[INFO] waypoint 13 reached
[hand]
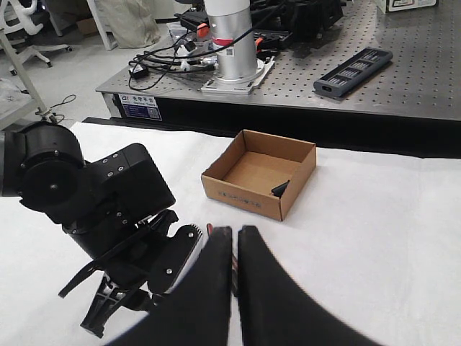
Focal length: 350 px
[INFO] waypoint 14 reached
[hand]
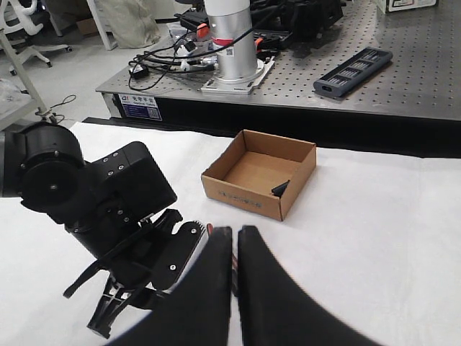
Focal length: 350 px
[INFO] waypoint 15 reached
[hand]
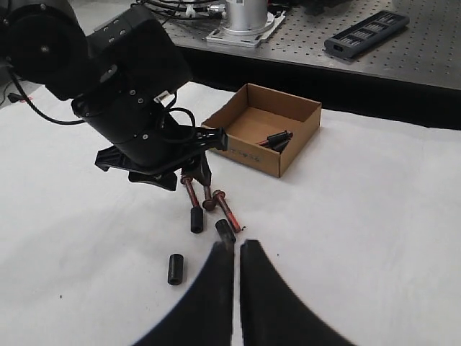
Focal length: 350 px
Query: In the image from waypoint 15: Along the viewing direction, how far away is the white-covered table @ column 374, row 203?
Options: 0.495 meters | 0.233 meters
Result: 0.495 meters
